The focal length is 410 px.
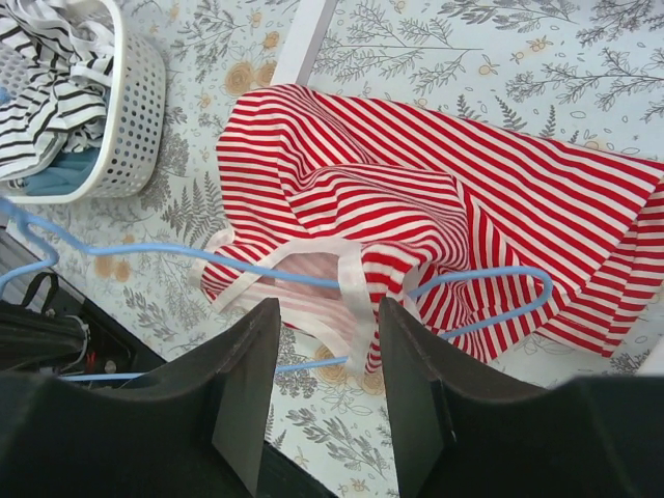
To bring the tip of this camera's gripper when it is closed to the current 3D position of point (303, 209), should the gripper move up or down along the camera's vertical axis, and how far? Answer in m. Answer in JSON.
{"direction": "up", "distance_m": 0.055}

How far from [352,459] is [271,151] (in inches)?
11.13

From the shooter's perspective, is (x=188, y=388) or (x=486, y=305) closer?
(x=188, y=388)

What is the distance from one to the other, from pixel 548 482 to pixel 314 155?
1.053 ft

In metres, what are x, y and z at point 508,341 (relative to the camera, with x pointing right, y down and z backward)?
(0.130, 0.065, -0.298)

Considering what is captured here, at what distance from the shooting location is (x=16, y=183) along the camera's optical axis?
22.52 inches

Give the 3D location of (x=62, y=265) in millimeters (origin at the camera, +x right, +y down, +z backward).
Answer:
(-393, 17, -588)

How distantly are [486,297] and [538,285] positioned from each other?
37mm

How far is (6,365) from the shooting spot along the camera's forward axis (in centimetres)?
24.6

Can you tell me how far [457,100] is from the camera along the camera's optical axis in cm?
35.0

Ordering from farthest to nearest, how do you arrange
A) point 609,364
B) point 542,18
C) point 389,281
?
point 542,18, point 609,364, point 389,281

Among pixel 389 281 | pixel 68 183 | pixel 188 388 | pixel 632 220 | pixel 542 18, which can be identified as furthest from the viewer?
pixel 68 183

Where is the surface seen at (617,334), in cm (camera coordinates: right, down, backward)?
(19.3, 5.5, -27.2)

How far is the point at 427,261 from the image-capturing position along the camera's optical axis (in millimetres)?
248

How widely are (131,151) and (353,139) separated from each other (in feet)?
0.877

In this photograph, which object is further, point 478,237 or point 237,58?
point 237,58

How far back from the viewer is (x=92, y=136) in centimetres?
50.6

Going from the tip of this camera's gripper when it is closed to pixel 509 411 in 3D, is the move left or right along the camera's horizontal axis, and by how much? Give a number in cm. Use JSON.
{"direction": "right", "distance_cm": 2.0}

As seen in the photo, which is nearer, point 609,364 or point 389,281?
point 389,281

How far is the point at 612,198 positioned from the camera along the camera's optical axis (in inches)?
10.21

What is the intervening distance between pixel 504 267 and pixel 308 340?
7.87 inches

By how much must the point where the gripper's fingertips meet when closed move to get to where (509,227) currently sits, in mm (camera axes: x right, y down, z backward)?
(128, -37, -139)

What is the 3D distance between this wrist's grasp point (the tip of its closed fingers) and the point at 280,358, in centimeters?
28.1

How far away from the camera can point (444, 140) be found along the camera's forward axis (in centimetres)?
33.1

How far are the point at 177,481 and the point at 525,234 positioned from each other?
0.276 metres

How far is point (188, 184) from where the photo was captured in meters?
0.485

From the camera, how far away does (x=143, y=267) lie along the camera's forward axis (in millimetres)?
510
